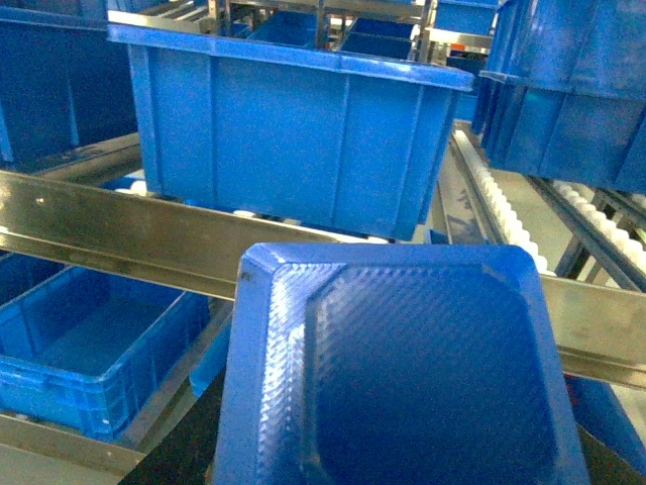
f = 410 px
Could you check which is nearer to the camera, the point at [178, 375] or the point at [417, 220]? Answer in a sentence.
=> The point at [417, 220] is closer to the camera.
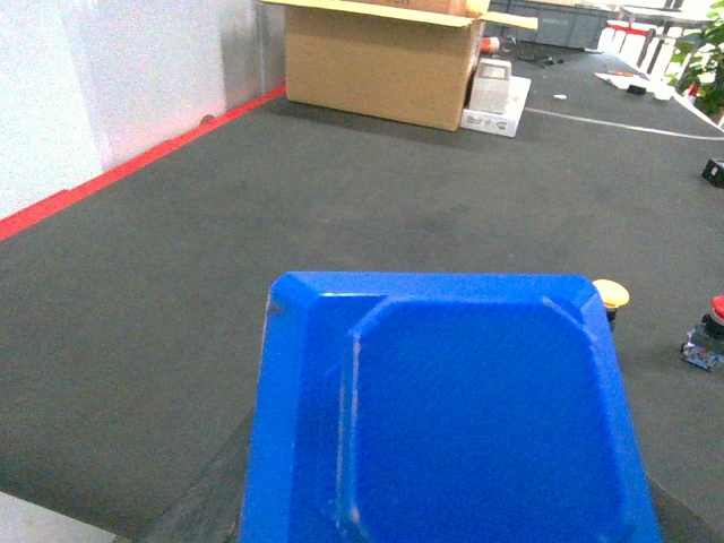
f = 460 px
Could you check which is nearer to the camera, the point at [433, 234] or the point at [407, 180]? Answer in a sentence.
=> The point at [433, 234] is closer to the camera.
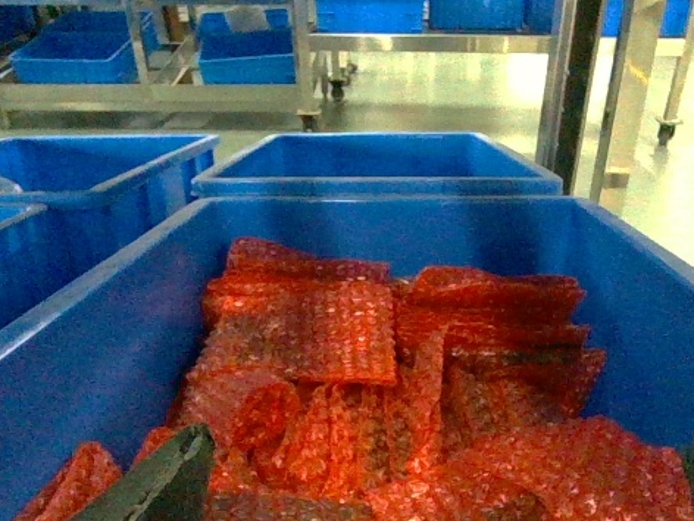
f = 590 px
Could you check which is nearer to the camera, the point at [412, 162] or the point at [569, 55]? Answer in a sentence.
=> The point at [569, 55] is closer to the camera.
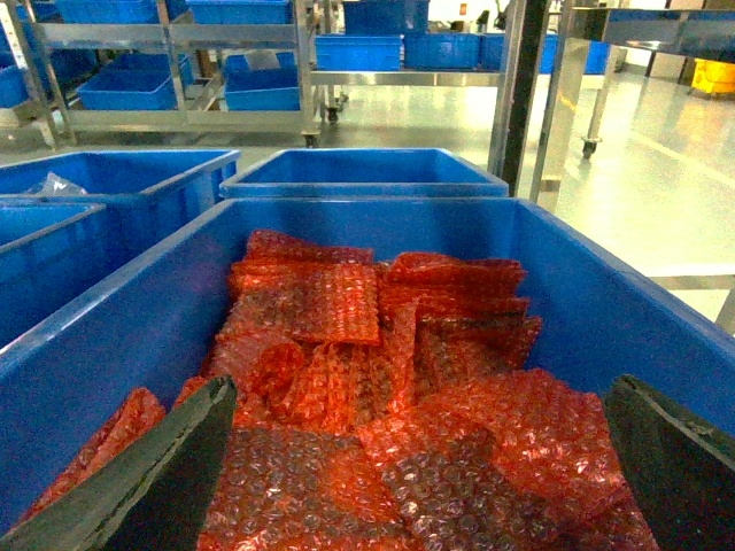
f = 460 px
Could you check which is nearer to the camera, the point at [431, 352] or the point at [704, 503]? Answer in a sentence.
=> The point at [704, 503] is closer to the camera.
